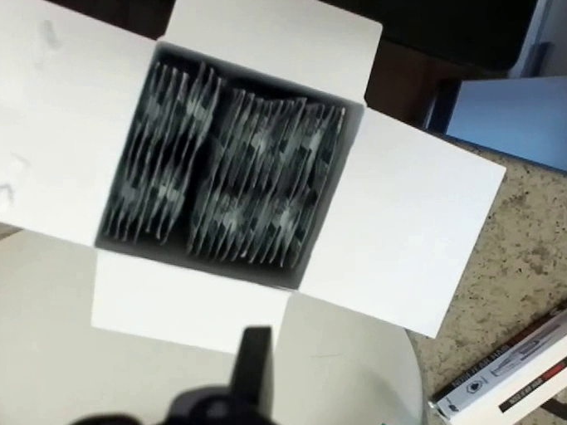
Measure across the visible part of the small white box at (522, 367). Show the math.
Actual size ≈ 5.8 cm
Edges: (504, 342), (546, 401)
Size in the image = √((546 - 504)² + (401 - 342)²) = 72 px
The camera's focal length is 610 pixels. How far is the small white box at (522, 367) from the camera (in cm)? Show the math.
Distance from the camera = focal length · actual size / size in the image = 610 · 5.8 / 72 = 49.1 cm
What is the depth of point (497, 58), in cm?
53.5
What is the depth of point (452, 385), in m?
0.527
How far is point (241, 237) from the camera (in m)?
0.328
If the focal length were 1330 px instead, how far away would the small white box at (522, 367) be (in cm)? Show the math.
Distance from the camera = focal length · actual size / size in the image = 1330 · 5.8 / 72 = 107.1 cm
